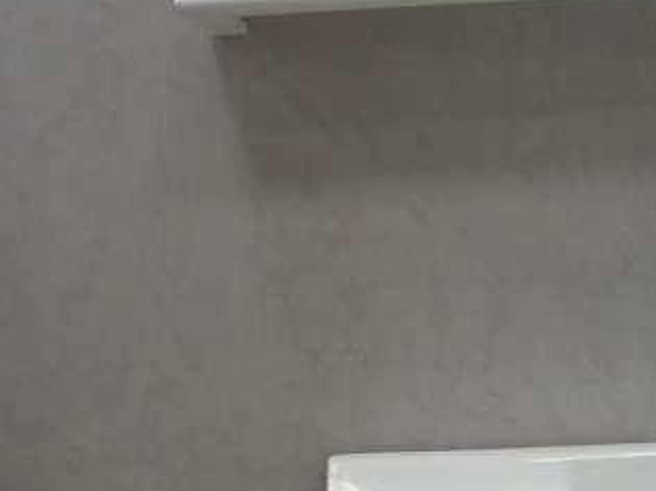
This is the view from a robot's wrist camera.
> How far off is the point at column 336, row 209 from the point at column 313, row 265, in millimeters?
52 millimeters
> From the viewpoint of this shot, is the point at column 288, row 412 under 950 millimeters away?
Yes
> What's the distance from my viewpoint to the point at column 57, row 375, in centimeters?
73.4 centimeters
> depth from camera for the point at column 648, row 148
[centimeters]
68.3 centimeters
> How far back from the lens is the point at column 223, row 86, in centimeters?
69.4 centimeters
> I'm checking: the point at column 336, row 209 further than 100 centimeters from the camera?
No
